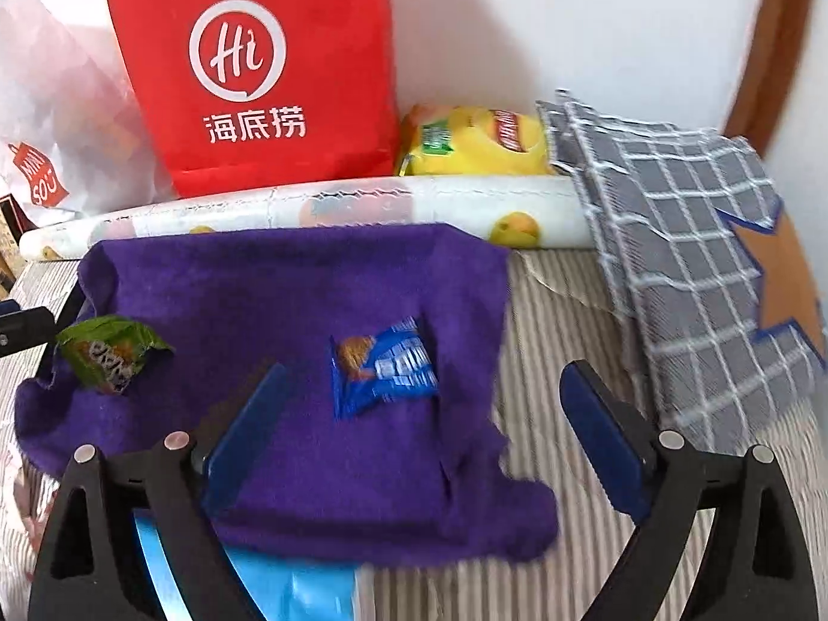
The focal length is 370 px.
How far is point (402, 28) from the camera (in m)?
0.32
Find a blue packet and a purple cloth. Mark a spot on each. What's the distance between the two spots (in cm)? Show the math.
Blue packet: pixel (385, 366), depth ≈ 20.4 cm
Purple cloth: pixel (405, 483), depth ≈ 17.1 cm
Difference in the image plane ≈ 5.9 cm
Depth difference = 20.4 - 17.1 = 3.3 cm
Total distance = √(difference in the image plane² + depth difference²) = √(5.9² + 3.3²) = 6.8 cm
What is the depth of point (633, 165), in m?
0.28
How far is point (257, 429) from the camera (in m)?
0.08
